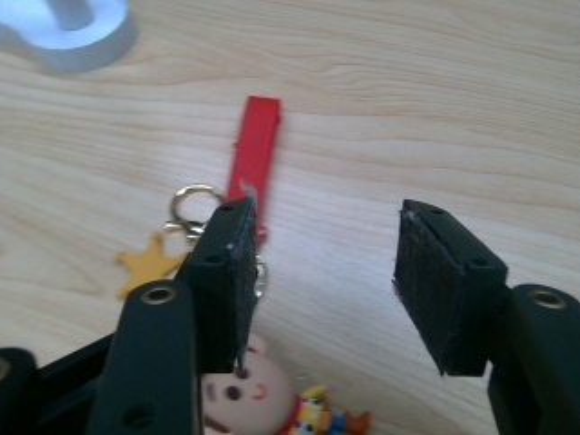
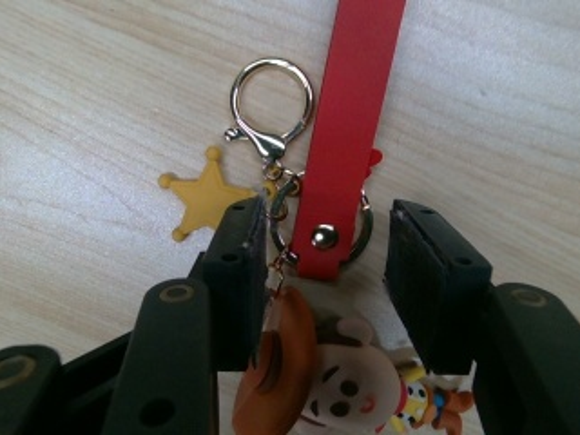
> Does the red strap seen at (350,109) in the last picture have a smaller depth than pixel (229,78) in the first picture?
yep
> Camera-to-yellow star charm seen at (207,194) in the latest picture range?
about 11.7 centimeters
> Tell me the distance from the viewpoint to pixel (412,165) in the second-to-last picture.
about 18.8 centimeters
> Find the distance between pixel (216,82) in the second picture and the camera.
about 11.2 centimeters
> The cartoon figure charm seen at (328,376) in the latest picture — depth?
about 10.2 centimeters
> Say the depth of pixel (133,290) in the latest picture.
about 12.4 centimeters
